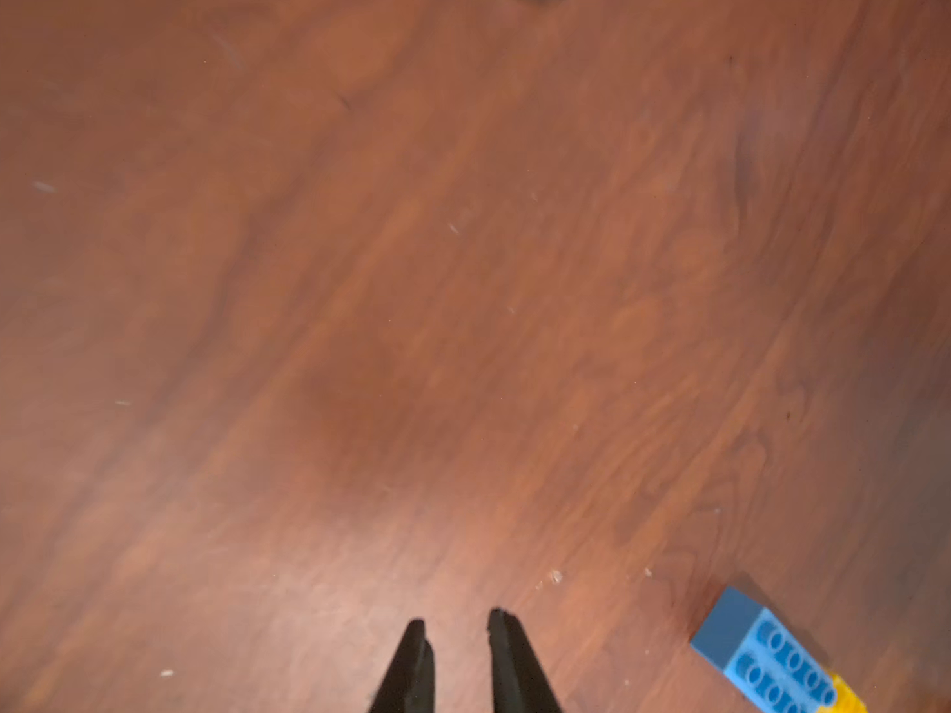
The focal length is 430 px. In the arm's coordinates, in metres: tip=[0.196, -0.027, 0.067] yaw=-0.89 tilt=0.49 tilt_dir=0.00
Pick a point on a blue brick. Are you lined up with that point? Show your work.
Blue brick: pixel (744, 640)
Where the gripper would land: (417, 520)
Offset right in the image ~ 0.131 m
Offset up in the image ~ -0.059 m
Image right, in the arm's axes = (cos(yaw), sin(yaw)) = (cos(-0.89), sin(-0.89)) = (0.629, -0.777)
Image up, in the arm's axes = (-sin(yaw), cos(yaw)) = (0.777, 0.629)
Move = offset right * image right + offset up * image up = 0.131 * (0.629, -0.777) + (-0.059) * (0.777, 0.629) = (0.037, -0.139) m
Goal = tip + move = (0.196, -0.027) + (0.037, -0.139) = (0.233, -0.166) m
Length of the move = sqrt(0.037**2 + (-0.139)**2) = 0.144 m
Lined up (within 0.02 m)? 0.144 >= 0.02, so no
